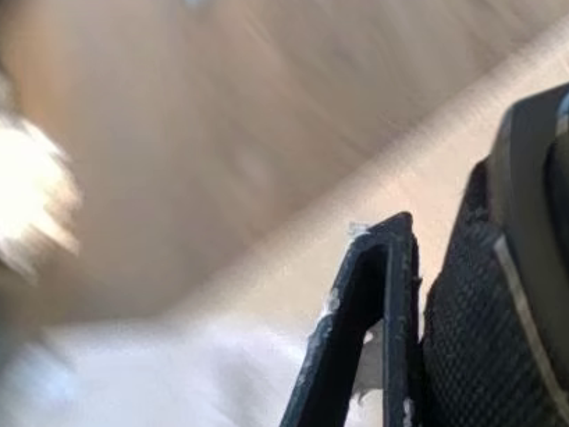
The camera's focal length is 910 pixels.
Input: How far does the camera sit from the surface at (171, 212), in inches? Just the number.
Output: 83.1
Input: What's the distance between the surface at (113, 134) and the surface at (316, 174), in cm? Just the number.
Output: 72.6
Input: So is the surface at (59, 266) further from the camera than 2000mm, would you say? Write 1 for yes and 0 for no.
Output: 1
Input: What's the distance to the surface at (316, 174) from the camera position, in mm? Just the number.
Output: 1775
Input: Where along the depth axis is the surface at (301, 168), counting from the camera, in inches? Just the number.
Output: 71.0
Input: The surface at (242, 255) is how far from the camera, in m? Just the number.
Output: 1.893
